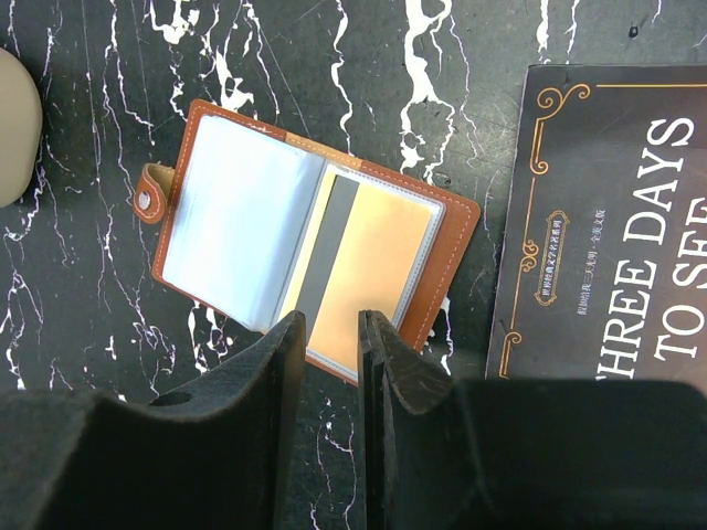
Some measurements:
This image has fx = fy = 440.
(1) gripper pushed 0.17m where it points... still short of the card holder at (x=256, y=201)? Return a boolean.
Solution: False
(2) How far does the hand have to reach forward to get level with the dark book at (x=602, y=295)?
Solution: About 0.018m, forward only.
(3) Where does the card holder at (x=256, y=201) sit laterally compared with the fingertips?
Solution: My estimate is 0.038m to the left.
(4) From the jaws, how far left or right is the dark book at (x=602, y=295)?
Solution: Probably 0.108m to the right.
